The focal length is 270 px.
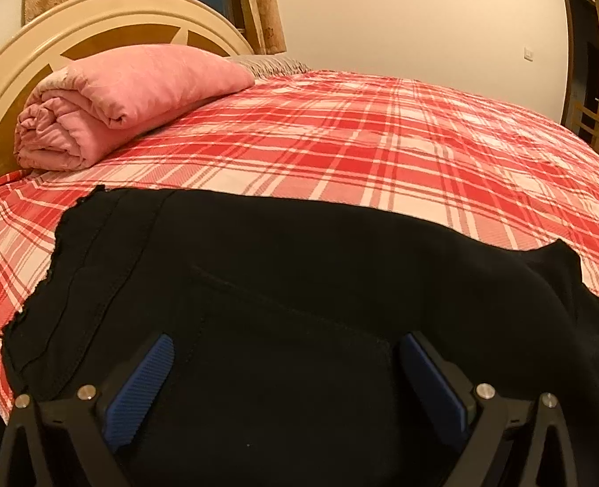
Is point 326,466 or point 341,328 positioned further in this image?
point 341,328

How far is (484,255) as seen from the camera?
0.119m

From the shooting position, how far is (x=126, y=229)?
124 mm

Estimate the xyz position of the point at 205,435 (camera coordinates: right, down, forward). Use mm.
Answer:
(-32, 66, 72)

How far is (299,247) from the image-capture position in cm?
12.0

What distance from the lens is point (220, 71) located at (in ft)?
1.855

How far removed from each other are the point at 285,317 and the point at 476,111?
79.7 centimetres

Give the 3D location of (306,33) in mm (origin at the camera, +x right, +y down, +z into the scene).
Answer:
(70, -1416, 1423)

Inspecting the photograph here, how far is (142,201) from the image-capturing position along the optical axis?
134mm

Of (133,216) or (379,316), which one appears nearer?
(379,316)

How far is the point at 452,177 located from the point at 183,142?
35.8cm

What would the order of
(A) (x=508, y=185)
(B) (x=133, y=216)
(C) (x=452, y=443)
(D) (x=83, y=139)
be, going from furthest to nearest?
(D) (x=83, y=139) → (A) (x=508, y=185) → (B) (x=133, y=216) → (C) (x=452, y=443)

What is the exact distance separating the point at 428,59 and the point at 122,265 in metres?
2.196

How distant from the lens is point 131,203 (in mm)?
133

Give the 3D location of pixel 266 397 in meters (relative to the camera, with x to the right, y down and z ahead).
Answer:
(-0.011, 0.055, 0.085)

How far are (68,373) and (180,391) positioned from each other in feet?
0.209

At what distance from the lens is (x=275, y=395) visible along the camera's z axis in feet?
0.281

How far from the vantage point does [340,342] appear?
100 mm

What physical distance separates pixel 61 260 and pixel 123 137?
1.205ft

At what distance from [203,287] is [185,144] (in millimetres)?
309

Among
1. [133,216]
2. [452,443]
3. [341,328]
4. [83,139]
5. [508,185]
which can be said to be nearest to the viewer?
[452,443]

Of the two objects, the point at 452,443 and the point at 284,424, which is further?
the point at 284,424

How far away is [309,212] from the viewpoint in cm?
13.1
